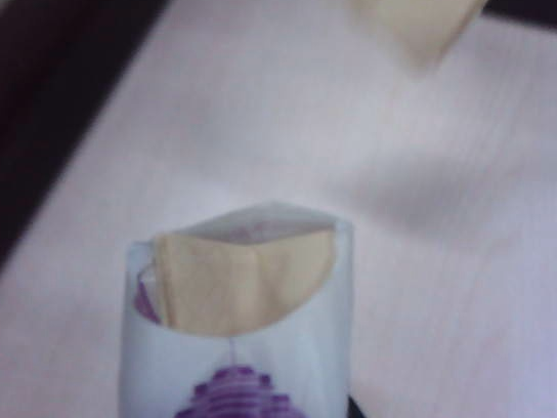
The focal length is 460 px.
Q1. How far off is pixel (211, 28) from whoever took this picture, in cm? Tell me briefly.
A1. From the viewpoint of this photo, pixel (211, 28) is 27.4 centimetres away.

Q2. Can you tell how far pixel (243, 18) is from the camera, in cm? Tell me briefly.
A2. The depth of pixel (243, 18) is 27.7 centimetres.

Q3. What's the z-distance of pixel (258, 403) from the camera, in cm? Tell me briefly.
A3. Pixel (258, 403) sits 7.9 centimetres from the camera.

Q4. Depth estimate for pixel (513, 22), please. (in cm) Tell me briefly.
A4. Looking through the camera, pixel (513, 22) is about 27.3 centimetres away.

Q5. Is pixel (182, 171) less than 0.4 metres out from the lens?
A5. Yes

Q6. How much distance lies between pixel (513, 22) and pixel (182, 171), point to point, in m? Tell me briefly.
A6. Taking depth into account, pixel (513, 22) and pixel (182, 171) are 0.211 metres apart.

